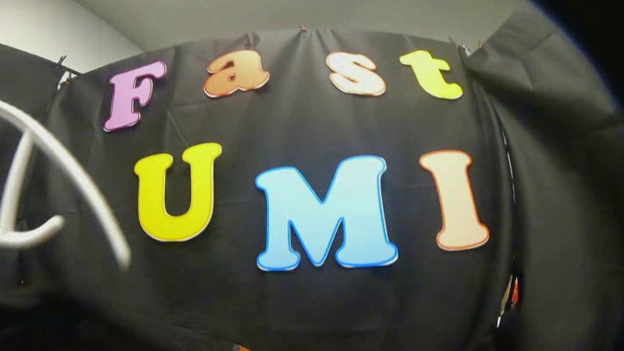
which is nearer, pixel (112, 157) or pixel (366, 341)
(A) pixel (112, 157)
(B) pixel (366, 341)
(B)
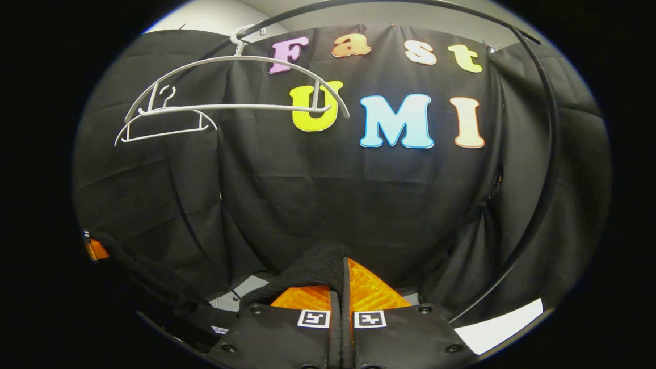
which is nearer, pixel (224, 92) or pixel (475, 76)
(A) pixel (224, 92)
(B) pixel (475, 76)
(B)
